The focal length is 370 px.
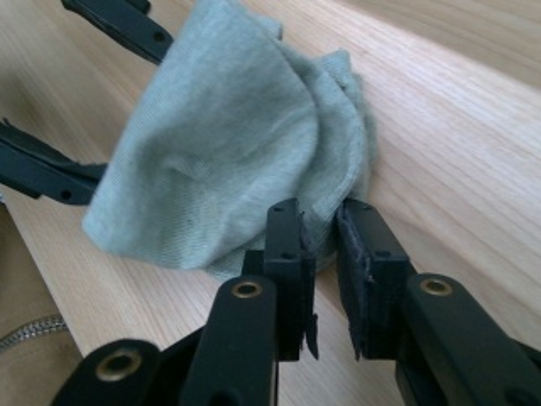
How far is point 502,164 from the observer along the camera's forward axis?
10.8 centimetres

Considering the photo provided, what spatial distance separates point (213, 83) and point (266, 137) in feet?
0.060

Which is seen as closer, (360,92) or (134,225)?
(134,225)

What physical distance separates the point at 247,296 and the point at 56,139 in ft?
0.582

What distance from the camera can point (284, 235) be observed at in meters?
0.075

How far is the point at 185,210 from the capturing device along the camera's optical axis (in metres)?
0.100

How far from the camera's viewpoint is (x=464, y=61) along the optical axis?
12.2cm

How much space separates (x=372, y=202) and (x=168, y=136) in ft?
0.219

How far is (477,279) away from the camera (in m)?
0.102

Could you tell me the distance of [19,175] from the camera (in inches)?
4.34

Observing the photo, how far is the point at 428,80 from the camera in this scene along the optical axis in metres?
0.125

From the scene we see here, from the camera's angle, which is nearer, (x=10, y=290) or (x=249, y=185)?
(x=249, y=185)

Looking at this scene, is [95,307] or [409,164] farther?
[95,307]

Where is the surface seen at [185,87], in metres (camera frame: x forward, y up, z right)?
(0.088, 0.027, -0.020)

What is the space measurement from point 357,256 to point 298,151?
0.108ft

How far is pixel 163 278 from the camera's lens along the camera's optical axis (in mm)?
142

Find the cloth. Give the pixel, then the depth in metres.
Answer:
(235, 142), 0.095 metres

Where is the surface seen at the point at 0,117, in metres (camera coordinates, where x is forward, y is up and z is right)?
(0.221, 0.050, -0.158)
